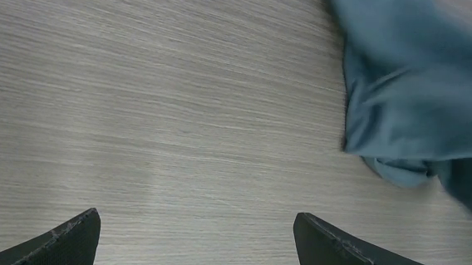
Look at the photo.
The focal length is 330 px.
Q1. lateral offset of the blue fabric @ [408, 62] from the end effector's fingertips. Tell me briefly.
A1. Maybe 27 centimeters right.

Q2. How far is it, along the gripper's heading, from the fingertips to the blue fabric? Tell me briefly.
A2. 30 centimeters in the pointing direction.

